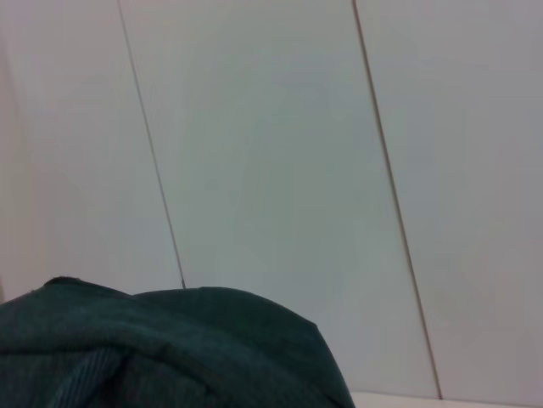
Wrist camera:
pixel (x=504, y=39) depth (from camera): 40 centimeters
pixel (x=2, y=246) depth (from camera): 106 centimeters
camera-to-pixel (x=398, y=35) distance: 45 centimeters
pixel (x=370, y=133) camera depth: 48 centimeters
pixel (x=160, y=272) camera range: 73 centimeters
